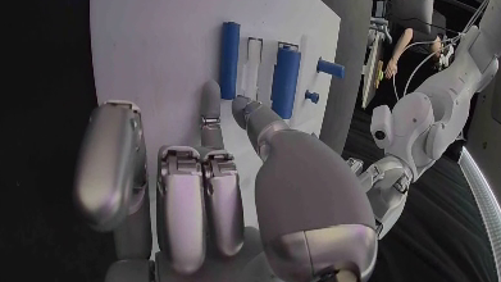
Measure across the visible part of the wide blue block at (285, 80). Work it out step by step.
Physical size ≈ 2.5 cm
Endpoints: (272, 79), (297, 82)
Size in pixels = √((297 − 272)² + (82 − 79)²) = 25 px
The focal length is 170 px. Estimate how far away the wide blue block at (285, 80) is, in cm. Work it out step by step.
Distance = focal length × physical size / size in pixels = 170 × 2.5 / 25 = 17.0 cm
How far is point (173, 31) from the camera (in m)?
0.106
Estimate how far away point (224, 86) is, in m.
0.141
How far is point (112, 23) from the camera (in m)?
0.077
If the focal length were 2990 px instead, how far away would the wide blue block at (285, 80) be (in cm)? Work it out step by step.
Distance = focal length × physical size / size in pixels = 2990 × 2.5 / 25 = 299.0 cm
